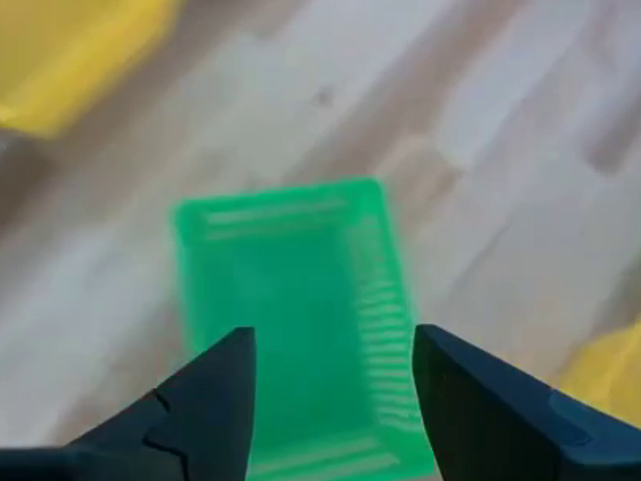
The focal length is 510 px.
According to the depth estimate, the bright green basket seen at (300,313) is 308 mm from the camera.
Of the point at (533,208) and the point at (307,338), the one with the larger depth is the point at (533,208).
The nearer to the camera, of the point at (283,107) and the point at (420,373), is the point at (420,373).
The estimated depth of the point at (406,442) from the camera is 299 mm.
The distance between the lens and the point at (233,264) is 302 mm.
